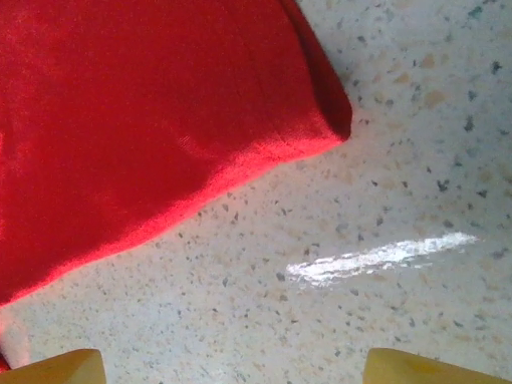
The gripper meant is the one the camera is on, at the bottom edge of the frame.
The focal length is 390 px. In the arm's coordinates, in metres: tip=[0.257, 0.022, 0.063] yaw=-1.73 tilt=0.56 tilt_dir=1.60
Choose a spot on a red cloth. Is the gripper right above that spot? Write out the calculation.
Red cloth: at (81, 110)
Where the gripper would land: (318, 248)
Offset right in the picture ≈ -0.101 m
Offset up in the picture ≈ 0.034 m
Picture right, in the arm's axes = (cos(yaw), sin(yaw)) = (cos(-1.73), sin(-1.73)) = (-0.159, -0.987)
Picture up, in the arm's axes = (-sin(yaw), cos(yaw)) = (0.987, -0.159)
Move = offset right · picture right + offset up · picture up = -0.101 · (-0.159, -0.987) + 0.034 · (0.987, -0.159) = (0.050, 0.094) m
New position = tip + move = (0.257, 0.022) + (0.050, 0.094) = (0.307, 0.116) m
Distance to move = √(0.050² + 0.094²) = 0.106 m
Lined up (within 0.02 m)? 0.106 ≥ 0.02, so no
